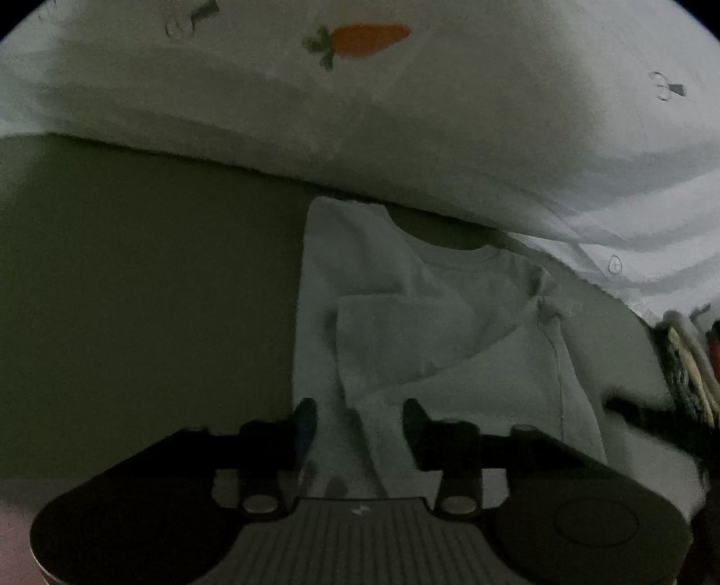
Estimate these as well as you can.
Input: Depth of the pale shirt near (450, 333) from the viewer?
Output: around 26.1 centimetres
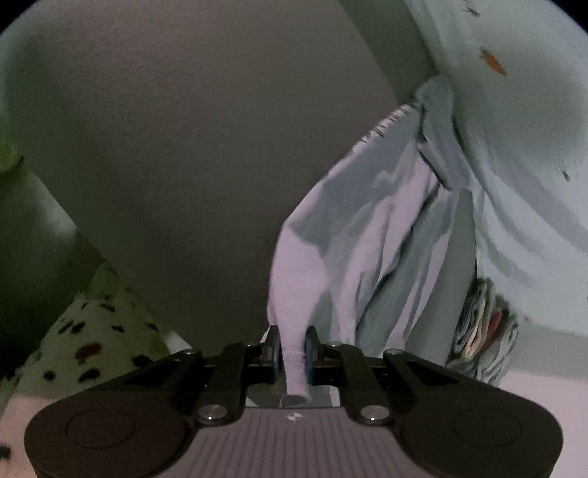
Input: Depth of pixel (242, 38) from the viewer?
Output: around 19.9 centimetres
